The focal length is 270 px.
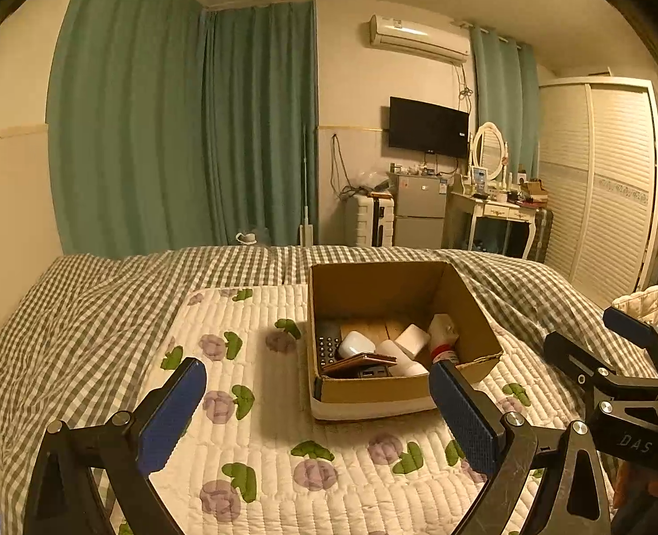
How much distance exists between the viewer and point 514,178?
2.10 m

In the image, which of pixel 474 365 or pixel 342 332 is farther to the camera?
pixel 342 332

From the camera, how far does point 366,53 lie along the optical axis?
1.76 metres

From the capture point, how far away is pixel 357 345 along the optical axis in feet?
1.18

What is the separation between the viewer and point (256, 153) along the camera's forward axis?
2067 millimetres

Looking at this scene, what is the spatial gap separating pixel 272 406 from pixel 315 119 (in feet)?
7.12

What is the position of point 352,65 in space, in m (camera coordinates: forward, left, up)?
(1.811, -0.215, 1.677)

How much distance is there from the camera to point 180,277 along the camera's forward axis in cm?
50.1

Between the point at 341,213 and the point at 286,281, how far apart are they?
182.3 centimetres

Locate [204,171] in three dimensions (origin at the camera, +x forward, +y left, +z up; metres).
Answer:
(2.003, 1.018, 0.815)

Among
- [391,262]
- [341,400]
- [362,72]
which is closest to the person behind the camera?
[341,400]

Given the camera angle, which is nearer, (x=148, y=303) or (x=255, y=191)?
(x=148, y=303)

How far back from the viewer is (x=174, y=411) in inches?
2.87

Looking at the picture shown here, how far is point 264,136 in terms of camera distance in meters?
2.03

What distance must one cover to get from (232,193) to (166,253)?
1700 millimetres

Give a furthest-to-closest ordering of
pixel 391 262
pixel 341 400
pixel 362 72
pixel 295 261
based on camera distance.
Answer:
1. pixel 362 72
2. pixel 295 261
3. pixel 391 262
4. pixel 341 400

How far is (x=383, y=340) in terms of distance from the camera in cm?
40.7

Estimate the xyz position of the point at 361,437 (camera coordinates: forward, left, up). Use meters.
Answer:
(0.273, -0.040, -0.197)

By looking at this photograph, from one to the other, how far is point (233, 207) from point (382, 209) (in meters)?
1.25

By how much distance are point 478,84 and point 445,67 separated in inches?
13.79

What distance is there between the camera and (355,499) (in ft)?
0.63

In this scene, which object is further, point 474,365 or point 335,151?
point 335,151

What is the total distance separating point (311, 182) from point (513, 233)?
1967 mm
